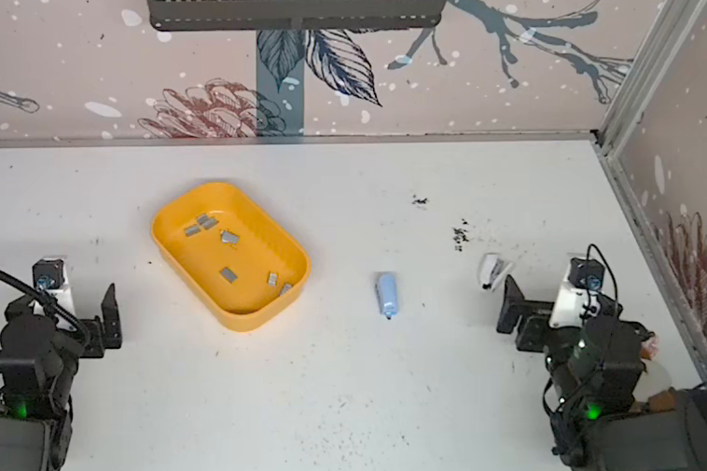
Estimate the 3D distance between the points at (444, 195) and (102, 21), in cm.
63.8
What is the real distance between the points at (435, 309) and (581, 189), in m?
0.370
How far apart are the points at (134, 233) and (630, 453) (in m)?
0.750
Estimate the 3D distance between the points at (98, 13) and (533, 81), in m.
0.753
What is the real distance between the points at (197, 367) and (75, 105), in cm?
54.6
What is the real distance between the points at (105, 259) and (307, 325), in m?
0.337
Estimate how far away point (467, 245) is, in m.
1.086
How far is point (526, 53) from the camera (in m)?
1.148
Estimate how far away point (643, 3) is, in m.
1.070
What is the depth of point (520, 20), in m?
1.098
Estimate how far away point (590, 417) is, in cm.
73.0
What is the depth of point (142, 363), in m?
0.967
